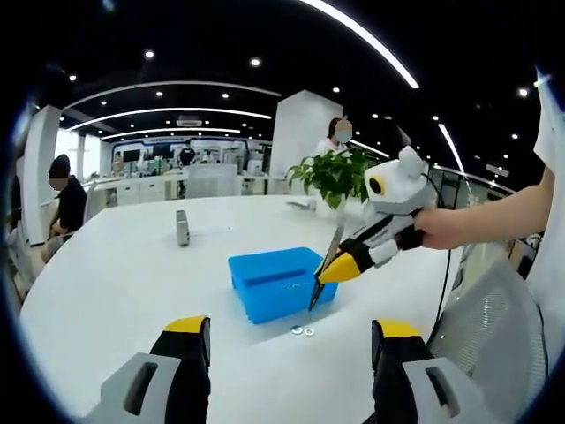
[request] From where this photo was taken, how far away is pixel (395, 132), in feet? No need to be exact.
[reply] roughly 5 feet
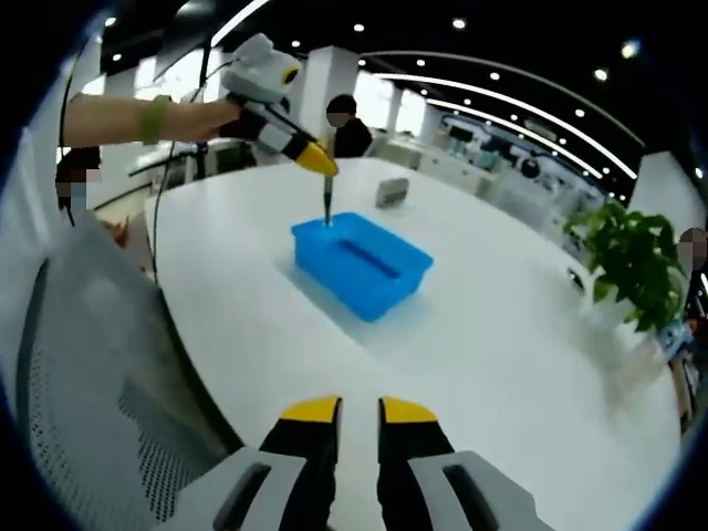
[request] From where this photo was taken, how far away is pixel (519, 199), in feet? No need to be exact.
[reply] roughly 4 feet
